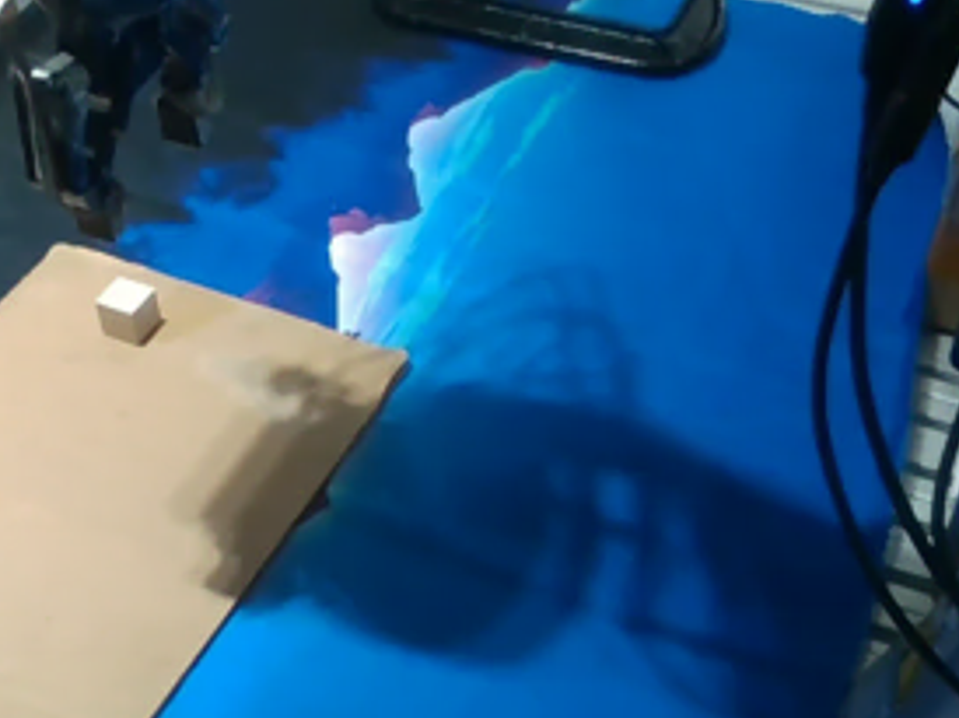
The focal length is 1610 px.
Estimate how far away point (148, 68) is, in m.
0.795
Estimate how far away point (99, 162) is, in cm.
78.0
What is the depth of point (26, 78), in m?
0.736
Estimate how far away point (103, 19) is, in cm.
73.3
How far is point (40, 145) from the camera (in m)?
0.765
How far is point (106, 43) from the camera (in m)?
0.755
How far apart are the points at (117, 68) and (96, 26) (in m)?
0.025
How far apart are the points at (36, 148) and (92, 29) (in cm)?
6.2
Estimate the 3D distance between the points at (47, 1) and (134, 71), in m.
0.053
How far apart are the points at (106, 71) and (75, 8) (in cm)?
3.8
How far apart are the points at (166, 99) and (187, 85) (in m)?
0.019
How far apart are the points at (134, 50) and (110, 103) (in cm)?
2.7
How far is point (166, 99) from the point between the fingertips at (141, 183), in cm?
4.9
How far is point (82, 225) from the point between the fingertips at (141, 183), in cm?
5.5
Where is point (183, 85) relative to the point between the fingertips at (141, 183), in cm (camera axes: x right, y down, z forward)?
2.2, -5.1, -0.3
